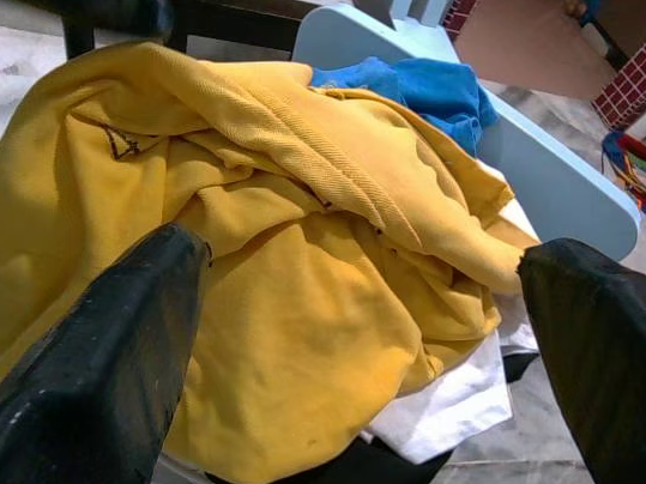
### Is it the point at column 580, row 419 or the point at column 457, row 203 that's farther from the camera?
From the camera's viewpoint, the farther of the point at column 580, row 419 and the point at column 457, row 203 is the point at column 457, row 203.

### Where along the depth axis is the point at column 217, row 431, counting from the camera? Answer in centimeters.
The range from the camera to the point at column 217, row 431 is 20.6 cm.

### how far away is the point at column 457, row 203 from the point at column 580, row 419
Answer in centimeters.
Between the point at column 580, row 419 and the point at column 457, row 203, the distance is 19.2 cm.

### Which is closer: the point at column 207, row 200, the point at column 370, row 364?
Checking the point at column 207, row 200 against the point at column 370, row 364, the one with less depth is the point at column 207, row 200.

### What's the distance from my viewpoint to the point at column 182, row 71? Answer in centimeters.
The range from the camera to the point at column 182, row 71 is 19.2 cm.

### How far from the camera would you say the point at column 303, row 272 is? Answer in centimeters.
The point at column 303, row 272 lies at roughly 21.3 cm from the camera.

